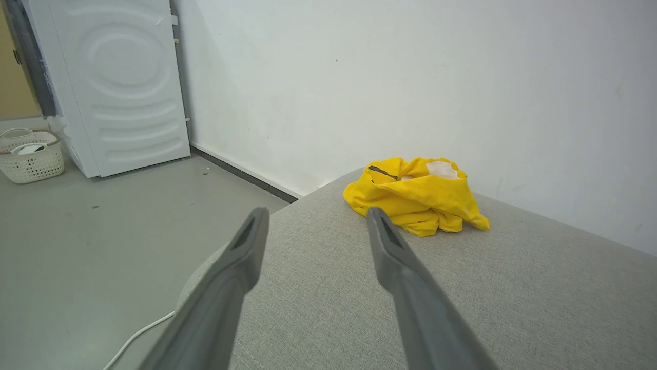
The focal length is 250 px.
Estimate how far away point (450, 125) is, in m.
0.627
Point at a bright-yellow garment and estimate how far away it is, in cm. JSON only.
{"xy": [427, 202], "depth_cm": 31.6}
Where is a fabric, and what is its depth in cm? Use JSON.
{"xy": [548, 287], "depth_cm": 26.6}
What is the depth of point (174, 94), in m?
1.230
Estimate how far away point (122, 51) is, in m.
1.009
